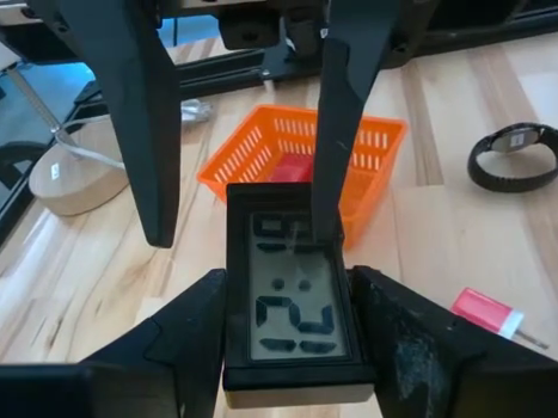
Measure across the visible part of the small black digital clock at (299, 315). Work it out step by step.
Physical size ≈ 6.2 cm
Endpoints: (299, 184), (299, 404)
Size in pixels = 404 − 184 = 220 px
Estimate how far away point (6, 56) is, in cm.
33.6
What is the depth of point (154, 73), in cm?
11.4
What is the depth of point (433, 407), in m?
0.067
